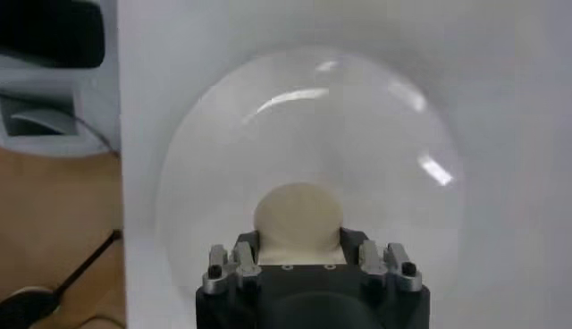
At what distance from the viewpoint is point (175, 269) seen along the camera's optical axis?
290 millimetres

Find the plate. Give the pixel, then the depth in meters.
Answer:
(313,116), 0.308 meters

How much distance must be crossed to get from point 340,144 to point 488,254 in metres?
0.218

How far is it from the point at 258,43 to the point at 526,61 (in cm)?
31.0

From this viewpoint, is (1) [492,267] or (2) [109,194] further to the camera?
(2) [109,194]

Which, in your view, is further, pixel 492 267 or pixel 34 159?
pixel 34 159

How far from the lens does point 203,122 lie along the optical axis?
28.5 cm

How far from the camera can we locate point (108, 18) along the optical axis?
761 millimetres

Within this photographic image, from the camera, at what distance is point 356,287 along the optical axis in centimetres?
14.4

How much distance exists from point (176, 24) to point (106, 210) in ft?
3.114

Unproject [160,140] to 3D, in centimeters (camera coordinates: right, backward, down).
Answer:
(-13.0, -29.8, -2.7)

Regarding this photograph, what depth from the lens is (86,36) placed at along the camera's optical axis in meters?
0.732

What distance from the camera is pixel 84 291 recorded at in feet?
3.381

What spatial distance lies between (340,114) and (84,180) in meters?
1.048

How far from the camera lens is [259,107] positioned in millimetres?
299

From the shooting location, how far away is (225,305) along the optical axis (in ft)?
0.440

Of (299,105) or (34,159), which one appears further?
(34,159)

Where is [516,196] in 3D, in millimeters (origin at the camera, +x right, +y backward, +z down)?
(265, -343, 33)
